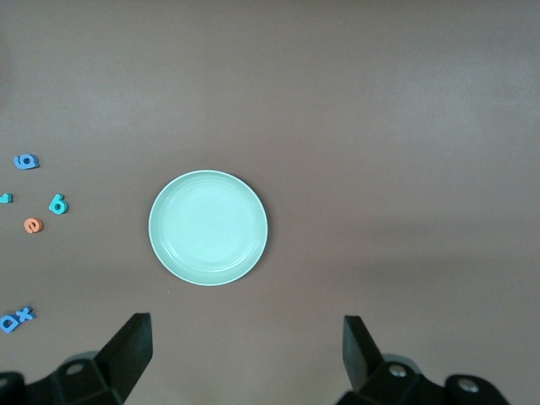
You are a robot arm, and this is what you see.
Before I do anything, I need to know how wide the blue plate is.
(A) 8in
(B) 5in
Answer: (A)
